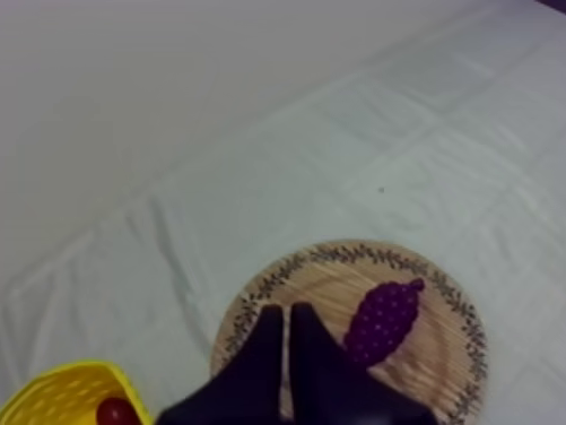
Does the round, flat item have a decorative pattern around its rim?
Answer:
Yes, it does
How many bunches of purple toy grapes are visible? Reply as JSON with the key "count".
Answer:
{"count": 1}
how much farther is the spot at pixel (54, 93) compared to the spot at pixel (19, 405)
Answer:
It's 14.4 cm deeper.
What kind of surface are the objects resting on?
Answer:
A pale, creased cloth or sheet
